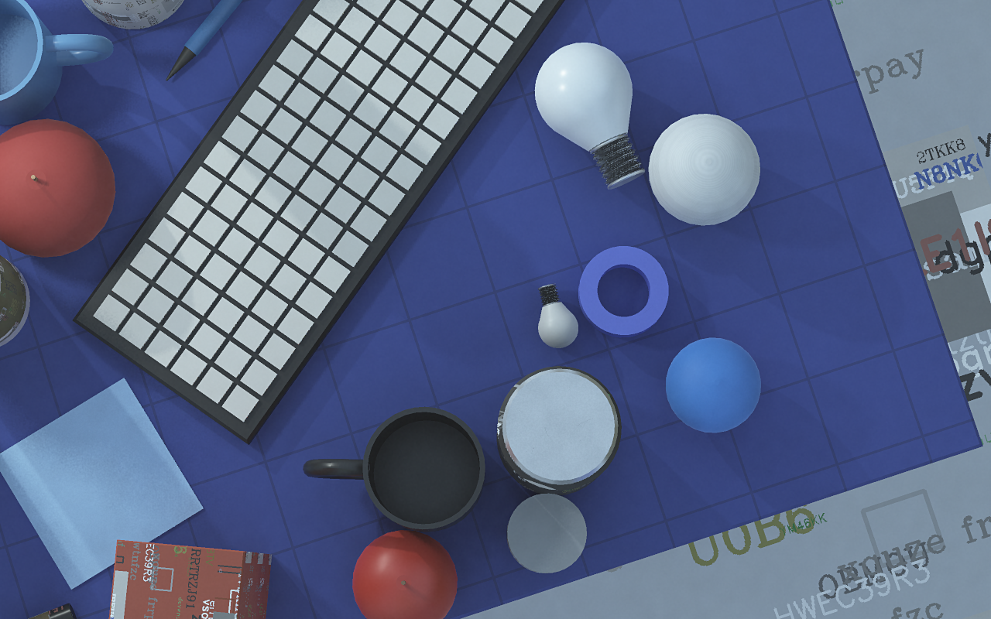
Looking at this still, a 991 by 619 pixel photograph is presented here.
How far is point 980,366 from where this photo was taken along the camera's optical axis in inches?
94.51

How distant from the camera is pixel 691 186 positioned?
1703 millimetres

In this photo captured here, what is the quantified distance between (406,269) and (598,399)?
195mm

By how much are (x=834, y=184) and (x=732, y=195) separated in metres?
0.089

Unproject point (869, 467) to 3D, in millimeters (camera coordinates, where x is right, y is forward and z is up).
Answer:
(226, 1750, -96)

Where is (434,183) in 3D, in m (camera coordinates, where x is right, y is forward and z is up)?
(-0.037, 1.763, 0.077)

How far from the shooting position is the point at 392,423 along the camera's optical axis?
1.671 m

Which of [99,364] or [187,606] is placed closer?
[187,606]

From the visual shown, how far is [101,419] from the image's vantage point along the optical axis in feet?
5.738

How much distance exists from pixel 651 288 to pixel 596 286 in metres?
0.033

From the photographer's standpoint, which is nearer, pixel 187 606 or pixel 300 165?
pixel 187 606

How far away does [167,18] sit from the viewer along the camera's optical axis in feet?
5.799

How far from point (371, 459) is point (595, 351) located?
6.32 inches

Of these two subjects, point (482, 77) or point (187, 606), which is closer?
point (187, 606)

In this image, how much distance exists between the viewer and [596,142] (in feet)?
5.665

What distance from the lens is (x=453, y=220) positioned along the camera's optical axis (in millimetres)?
1763

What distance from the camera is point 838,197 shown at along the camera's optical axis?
176.5 centimetres

